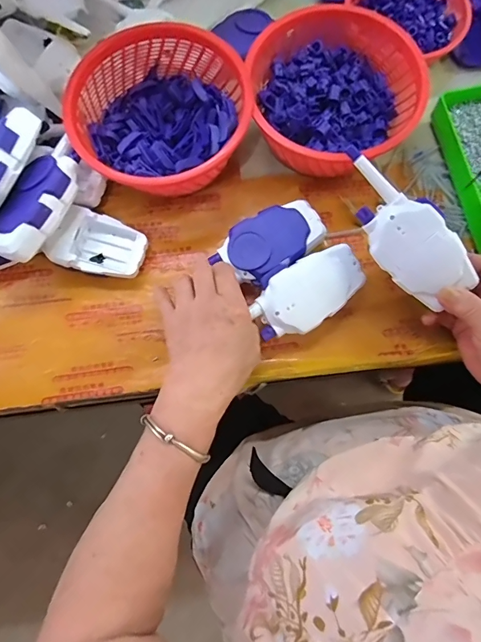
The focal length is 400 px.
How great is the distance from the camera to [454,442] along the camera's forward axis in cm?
33.7

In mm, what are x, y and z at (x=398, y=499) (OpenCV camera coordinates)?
(107, 121, 270)

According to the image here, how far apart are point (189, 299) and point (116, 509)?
18.2 centimetres

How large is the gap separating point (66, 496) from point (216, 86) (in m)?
1.018

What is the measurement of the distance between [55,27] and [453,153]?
47.5 centimetres

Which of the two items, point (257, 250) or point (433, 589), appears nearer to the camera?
point (433, 589)

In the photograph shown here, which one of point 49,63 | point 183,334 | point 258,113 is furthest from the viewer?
point 49,63

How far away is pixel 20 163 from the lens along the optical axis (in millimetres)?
368

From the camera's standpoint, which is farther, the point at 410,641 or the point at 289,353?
the point at 289,353

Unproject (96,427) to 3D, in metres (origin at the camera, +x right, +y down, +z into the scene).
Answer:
(-0.374, 0.278, 1.033)

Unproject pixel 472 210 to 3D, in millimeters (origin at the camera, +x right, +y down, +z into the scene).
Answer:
(247, -118, 423)

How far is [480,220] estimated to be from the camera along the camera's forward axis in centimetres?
41.4

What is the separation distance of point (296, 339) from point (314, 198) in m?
0.168

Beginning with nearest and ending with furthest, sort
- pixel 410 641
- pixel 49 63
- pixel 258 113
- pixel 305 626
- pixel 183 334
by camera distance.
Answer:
pixel 410 641
pixel 305 626
pixel 183 334
pixel 258 113
pixel 49 63

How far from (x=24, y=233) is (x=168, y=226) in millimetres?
146

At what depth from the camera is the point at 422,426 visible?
1.342 feet

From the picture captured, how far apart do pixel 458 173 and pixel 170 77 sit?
33.9cm

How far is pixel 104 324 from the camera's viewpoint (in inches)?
16.54

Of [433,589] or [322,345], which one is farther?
[322,345]

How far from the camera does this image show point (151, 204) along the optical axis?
0.455 meters

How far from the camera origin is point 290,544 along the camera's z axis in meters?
0.270

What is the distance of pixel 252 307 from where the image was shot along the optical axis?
0.388 meters

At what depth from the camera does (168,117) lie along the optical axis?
1.477 ft
